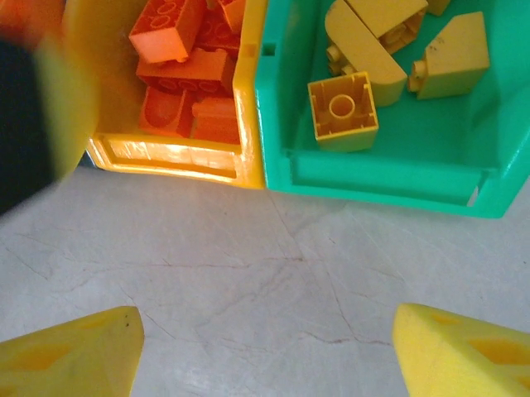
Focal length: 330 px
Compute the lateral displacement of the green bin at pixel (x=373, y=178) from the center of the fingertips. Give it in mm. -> right by 55
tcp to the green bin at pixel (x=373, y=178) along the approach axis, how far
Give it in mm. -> 85
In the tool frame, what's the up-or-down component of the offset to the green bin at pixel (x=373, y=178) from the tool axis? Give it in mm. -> up by 9
